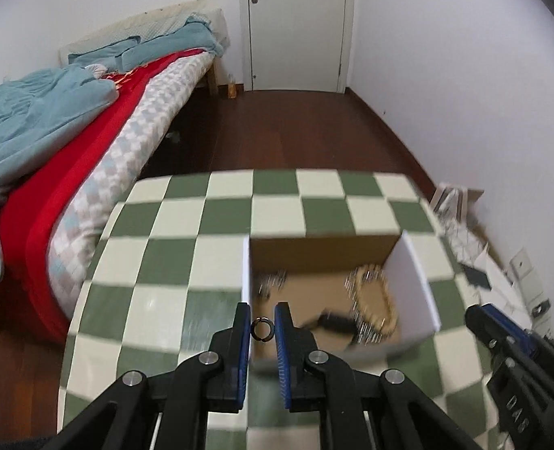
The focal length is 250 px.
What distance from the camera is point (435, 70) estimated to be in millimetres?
860

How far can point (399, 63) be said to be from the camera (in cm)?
115.5

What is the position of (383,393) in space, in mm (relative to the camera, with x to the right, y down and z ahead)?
(31, 46, 53)

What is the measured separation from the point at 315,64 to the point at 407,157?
1.25 metres

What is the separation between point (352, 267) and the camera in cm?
29.9

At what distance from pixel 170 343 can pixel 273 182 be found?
0.29 metres

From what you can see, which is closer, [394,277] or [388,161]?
[394,277]

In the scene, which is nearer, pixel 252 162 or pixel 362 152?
pixel 252 162

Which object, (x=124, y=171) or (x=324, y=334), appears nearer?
(x=324, y=334)

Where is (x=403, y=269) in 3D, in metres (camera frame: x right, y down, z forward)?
(0.144, 0.047, 0.253)

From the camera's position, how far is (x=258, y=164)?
1.21 metres

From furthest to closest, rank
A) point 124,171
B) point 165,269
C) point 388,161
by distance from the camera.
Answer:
point 388,161
point 124,171
point 165,269

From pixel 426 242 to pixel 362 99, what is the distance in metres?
1.88

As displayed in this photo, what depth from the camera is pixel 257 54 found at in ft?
5.80

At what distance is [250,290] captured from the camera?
22.3 centimetres

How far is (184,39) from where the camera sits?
132.6cm

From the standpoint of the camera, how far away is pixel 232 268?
300mm

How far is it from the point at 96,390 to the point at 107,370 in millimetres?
31

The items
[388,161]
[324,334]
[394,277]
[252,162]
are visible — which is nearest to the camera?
[324,334]

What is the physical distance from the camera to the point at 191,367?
6.1 cm

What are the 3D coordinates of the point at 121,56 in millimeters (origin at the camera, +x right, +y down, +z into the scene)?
(-1134, -1321, 1290)

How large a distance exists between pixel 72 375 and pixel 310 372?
309mm

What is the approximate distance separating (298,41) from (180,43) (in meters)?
0.97
